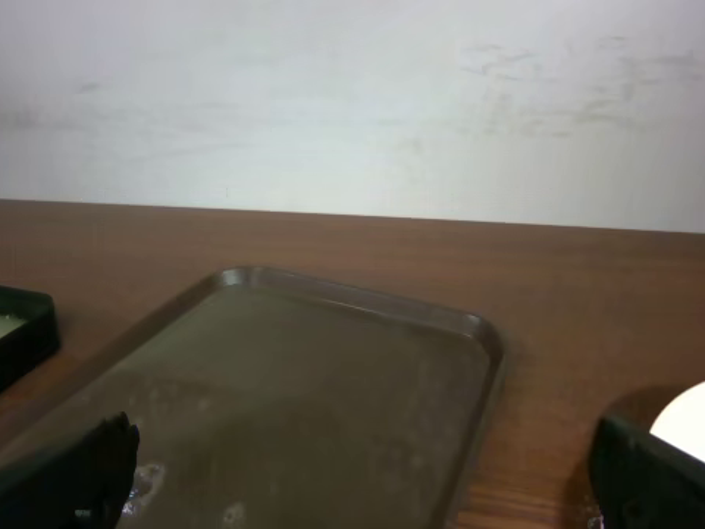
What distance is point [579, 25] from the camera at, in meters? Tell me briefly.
From the viewpoint of this photo, point [579, 25] is 0.482 meters away.
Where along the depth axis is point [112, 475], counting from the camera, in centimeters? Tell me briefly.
Seen from the camera, point [112, 475] lies at a depth of 8.8 centimeters.
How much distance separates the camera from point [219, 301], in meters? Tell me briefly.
The camera sees point [219, 301] at a depth of 0.466 meters.
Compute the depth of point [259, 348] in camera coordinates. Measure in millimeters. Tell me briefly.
In camera coordinates, point [259, 348] has a depth of 400 millimeters.
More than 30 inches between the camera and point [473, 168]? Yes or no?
No.
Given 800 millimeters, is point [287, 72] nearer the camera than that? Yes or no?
Yes.
